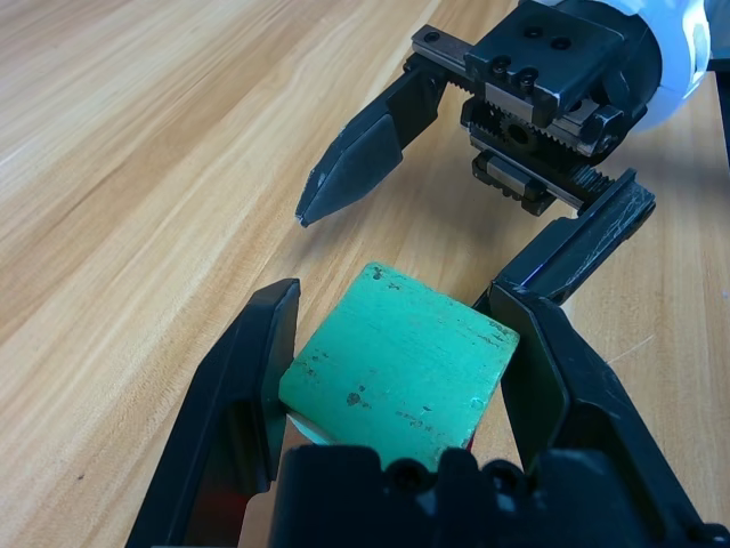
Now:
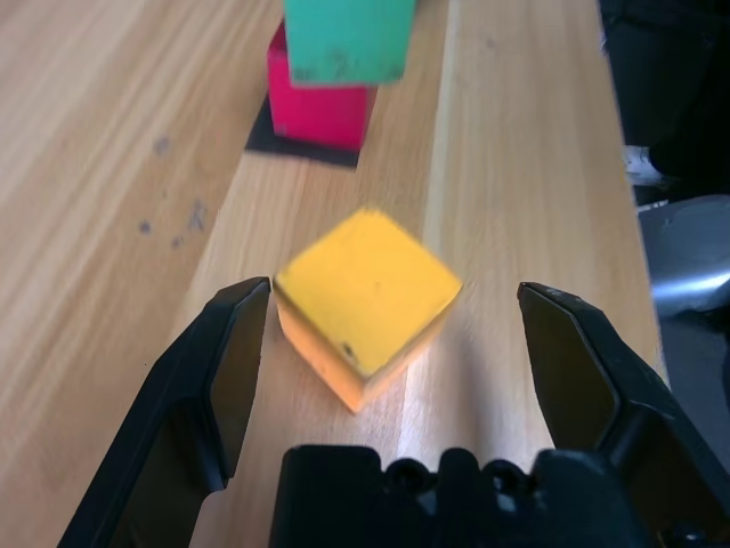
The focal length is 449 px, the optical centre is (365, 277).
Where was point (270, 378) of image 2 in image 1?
out of view
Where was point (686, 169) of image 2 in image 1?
out of view
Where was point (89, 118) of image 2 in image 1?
[112, 448]
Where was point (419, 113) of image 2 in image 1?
hidden
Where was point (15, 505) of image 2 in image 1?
out of view
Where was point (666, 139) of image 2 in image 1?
out of view
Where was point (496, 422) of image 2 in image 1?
out of view
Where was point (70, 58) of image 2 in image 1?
[117, 349]
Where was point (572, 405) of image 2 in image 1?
on the gripper
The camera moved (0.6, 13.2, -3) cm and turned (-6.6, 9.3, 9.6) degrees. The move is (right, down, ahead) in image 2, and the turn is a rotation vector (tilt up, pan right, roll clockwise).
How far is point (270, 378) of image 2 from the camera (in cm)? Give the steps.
Match in image 1: out of view, so can't triangulate
Estimated depth ≈ 14.2 cm
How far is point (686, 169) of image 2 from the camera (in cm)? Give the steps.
Match in image 1: out of view, so can't triangulate
Estimated depth ≈ 113.5 cm
